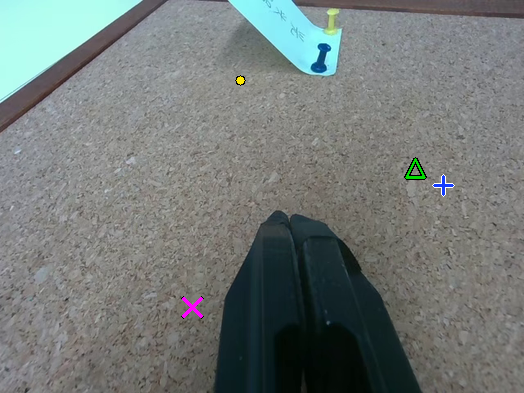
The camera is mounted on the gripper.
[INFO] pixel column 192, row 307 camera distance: 4 in
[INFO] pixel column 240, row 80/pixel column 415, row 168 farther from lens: pixel column 240, row 80
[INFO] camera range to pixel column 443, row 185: 4 in
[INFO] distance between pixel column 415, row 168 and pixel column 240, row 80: 4 in
